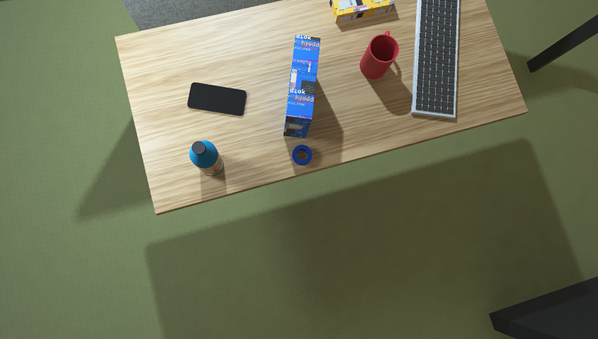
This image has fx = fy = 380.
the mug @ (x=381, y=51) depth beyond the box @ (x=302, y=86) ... 20.2 centimetres
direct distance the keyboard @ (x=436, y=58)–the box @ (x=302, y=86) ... 47.5 centimetres
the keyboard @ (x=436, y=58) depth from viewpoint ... 114.3 centimetres
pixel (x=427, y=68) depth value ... 113.9 centimetres
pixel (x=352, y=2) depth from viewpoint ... 112.9 centimetres
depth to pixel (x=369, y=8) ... 113.0 centimetres
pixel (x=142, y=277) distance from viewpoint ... 175.0 centimetres
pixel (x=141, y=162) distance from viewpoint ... 183.9 centimetres
